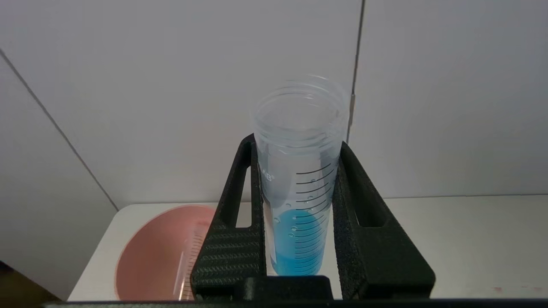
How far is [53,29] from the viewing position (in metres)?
0.292

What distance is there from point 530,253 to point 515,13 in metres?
0.314

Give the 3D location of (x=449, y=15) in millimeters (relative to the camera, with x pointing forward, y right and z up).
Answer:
(271, 177, 136)

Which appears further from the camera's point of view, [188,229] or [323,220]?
[188,229]

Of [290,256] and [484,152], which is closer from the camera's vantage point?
[290,256]

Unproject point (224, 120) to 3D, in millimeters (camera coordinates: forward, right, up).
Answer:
(368, -62, 42)

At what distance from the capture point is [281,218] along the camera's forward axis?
117 mm

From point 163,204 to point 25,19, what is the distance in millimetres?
318

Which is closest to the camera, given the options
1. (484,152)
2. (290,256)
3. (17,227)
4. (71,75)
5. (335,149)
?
(335,149)

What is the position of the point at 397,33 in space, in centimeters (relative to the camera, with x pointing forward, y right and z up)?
(28.5, 13.1, 12.3)

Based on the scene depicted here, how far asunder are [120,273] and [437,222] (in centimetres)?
44.8

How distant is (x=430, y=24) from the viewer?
277mm

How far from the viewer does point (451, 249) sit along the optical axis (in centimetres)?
38.9

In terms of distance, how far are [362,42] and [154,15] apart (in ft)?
0.715

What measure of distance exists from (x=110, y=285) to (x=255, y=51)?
0.384 m

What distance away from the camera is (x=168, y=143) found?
0.398 meters

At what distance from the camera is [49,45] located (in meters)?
0.305

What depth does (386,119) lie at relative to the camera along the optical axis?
358mm

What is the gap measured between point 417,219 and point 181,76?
0.401m

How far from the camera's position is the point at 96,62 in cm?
31.7

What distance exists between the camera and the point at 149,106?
357 millimetres

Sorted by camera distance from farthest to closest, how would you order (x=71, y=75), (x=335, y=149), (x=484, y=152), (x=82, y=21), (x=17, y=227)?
(x=17, y=227) → (x=484, y=152) → (x=71, y=75) → (x=82, y=21) → (x=335, y=149)

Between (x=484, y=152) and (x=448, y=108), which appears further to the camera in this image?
(x=484, y=152)
